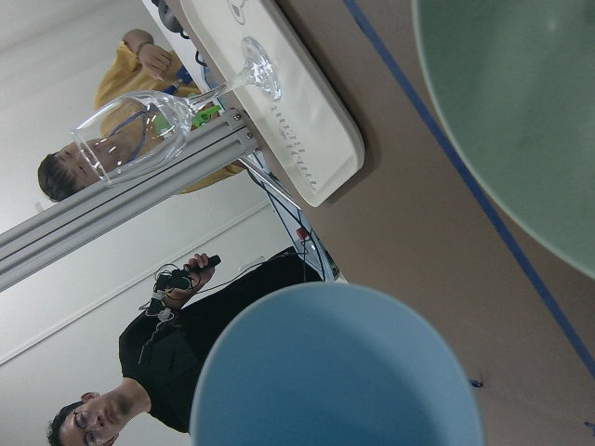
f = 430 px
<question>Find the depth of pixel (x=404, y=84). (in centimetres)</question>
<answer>About 26.2 centimetres from the camera.</answer>
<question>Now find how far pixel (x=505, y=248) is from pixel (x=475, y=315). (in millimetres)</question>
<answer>Somewhere around 102 millimetres.</answer>
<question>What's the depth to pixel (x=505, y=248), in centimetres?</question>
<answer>Roughly 26.5 centimetres.</answer>
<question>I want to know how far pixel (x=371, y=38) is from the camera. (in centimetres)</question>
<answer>That's 26.6 centimetres.</answer>
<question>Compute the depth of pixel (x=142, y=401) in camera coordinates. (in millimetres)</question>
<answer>1507 millimetres, roughly.</answer>
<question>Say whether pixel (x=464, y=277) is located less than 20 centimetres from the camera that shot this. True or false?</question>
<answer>false</answer>
